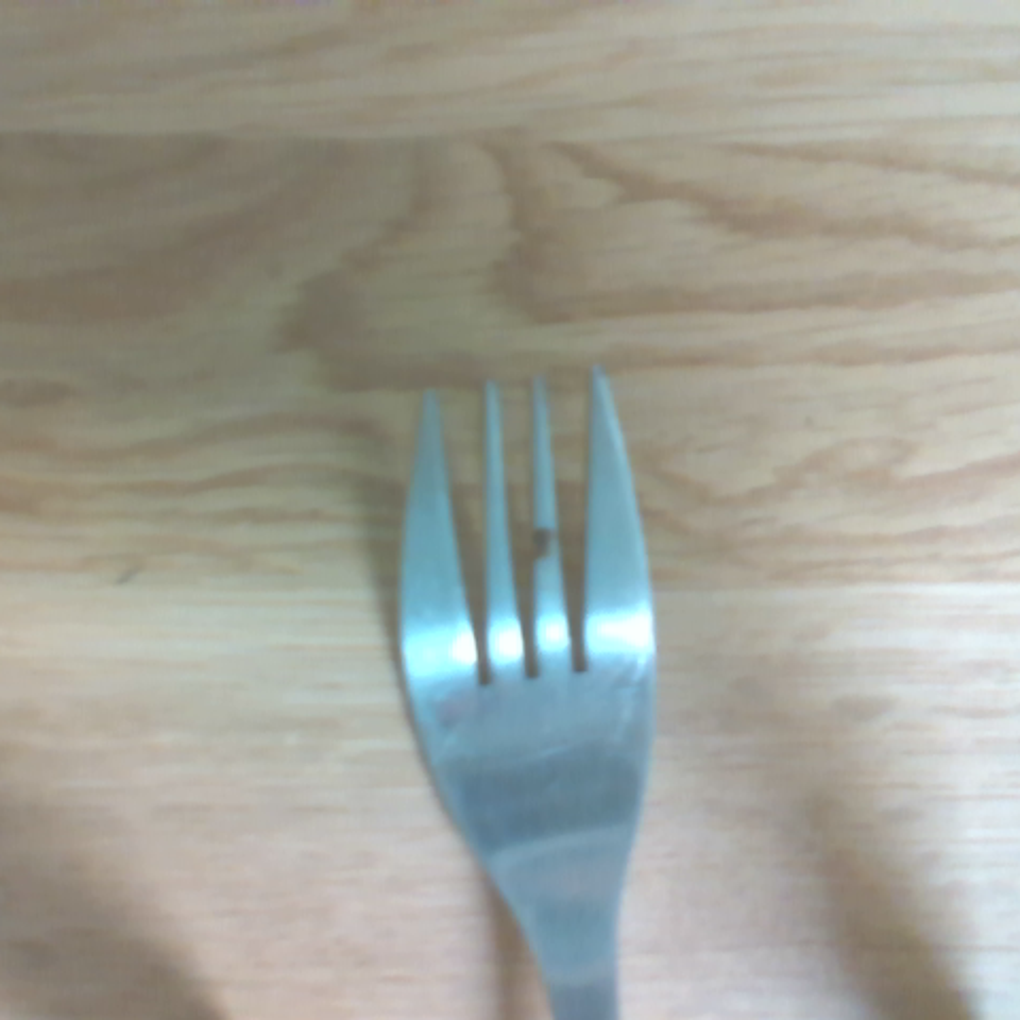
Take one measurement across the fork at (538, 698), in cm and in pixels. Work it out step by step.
Physical span ≈ 2.8 cm
Edges: (408, 709), (656, 689)
Span in pixels = √((656 - 408)² + (709 - 689)²) = 249 px
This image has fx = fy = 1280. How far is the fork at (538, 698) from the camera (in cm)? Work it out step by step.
Distance from the camera = focal length · physical span / span in pixels = 1280 · 2.8 / 249 = 14.4 cm
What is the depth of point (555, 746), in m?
0.146
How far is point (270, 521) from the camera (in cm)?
14.9
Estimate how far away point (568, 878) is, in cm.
14.6
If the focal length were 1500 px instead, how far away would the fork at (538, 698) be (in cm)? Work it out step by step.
Distance from the camera = focal length · physical span / span in pixels = 1500 · 2.8 / 249 = 16.9 cm
